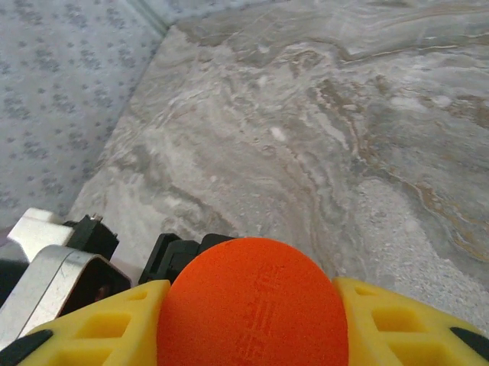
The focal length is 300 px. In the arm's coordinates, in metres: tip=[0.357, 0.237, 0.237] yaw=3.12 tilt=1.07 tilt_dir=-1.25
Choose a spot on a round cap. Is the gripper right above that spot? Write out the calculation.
Round cap: at (252, 305)
Spot straight below the gripper: (248, 296)
Error right in the image ≈ 0.009 m
Error up in the image ≈ -0.005 m
Image right, in the arm's axes = (cos(yaw), sin(yaw)) = (cos(3.12), sin(3.12)) = (-1.000, 0.022)
Image up, in the arm's axes = (-sin(yaw), cos(yaw)) = (-0.022, -1.000)
Move = error right · image right + error up · image up = 0.009 · (-1.000, 0.022) + (-0.005) · (-0.022, -1.000) = (-0.009, 0.005) m
New position = tip + move = (0.357, 0.237) + (-0.009, 0.005) = (0.348, 0.242) m
Length of the move = √((-0.009)² + 0.005²) = 0.010 m
Lined up (within 0.02 m)? 0.010 < 0.02, so yes
